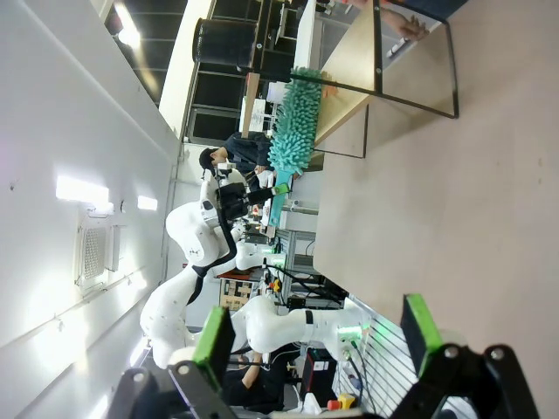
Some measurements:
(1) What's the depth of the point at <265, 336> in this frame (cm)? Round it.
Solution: 94 cm
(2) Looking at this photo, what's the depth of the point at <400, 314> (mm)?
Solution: 558 mm
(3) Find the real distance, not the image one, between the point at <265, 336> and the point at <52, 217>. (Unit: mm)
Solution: 2050 mm
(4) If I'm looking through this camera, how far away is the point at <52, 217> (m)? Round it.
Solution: 2.06 m
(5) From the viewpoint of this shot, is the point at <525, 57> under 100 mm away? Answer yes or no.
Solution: no
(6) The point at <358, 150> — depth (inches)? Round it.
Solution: 34 in
